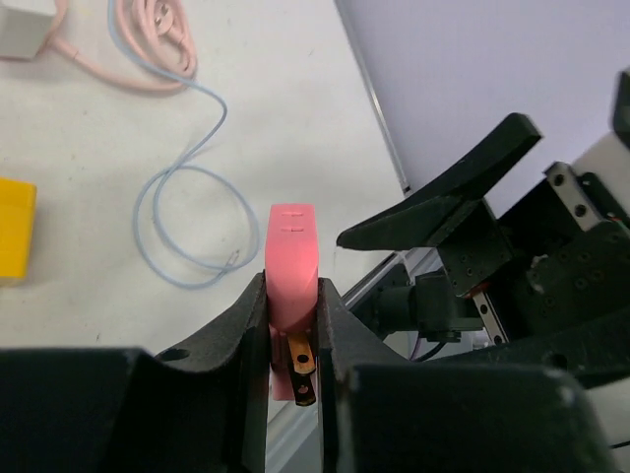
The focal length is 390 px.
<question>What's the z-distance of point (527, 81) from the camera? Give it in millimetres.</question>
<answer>597</answer>
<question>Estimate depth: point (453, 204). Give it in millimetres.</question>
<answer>221</answer>
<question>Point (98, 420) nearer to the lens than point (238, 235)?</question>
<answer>yes</answer>
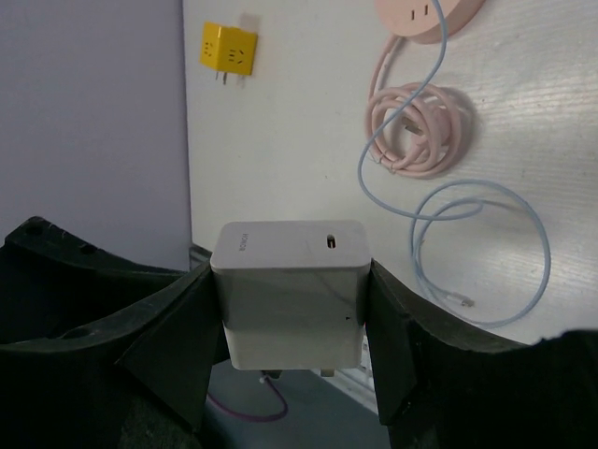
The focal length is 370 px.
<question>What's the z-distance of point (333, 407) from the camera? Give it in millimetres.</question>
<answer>484</answer>
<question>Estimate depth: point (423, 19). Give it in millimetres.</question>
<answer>300</answer>
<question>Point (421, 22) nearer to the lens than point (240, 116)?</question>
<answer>yes</answer>
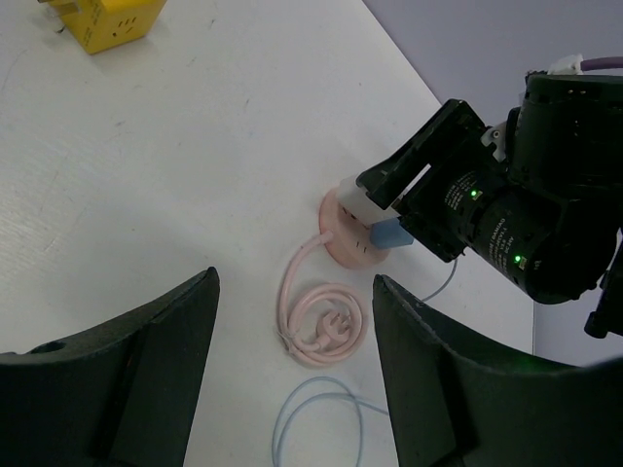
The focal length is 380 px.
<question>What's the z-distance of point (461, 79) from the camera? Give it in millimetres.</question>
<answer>640</answer>
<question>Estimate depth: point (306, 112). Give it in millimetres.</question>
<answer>451</answer>
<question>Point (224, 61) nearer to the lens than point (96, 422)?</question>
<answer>no</answer>
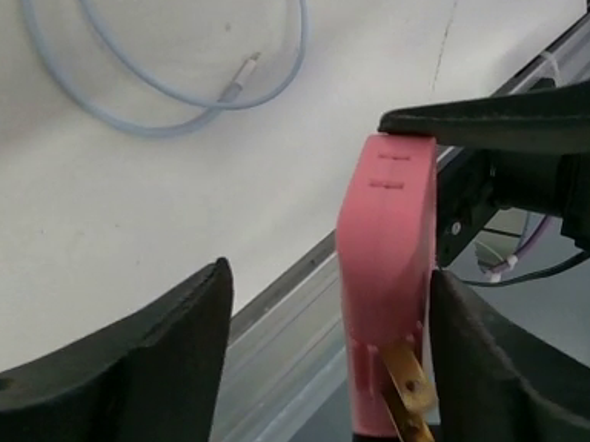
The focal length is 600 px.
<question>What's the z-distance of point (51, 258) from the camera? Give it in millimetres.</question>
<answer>254</answer>
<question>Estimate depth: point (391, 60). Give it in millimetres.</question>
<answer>369</answer>
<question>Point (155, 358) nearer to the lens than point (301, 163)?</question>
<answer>yes</answer>
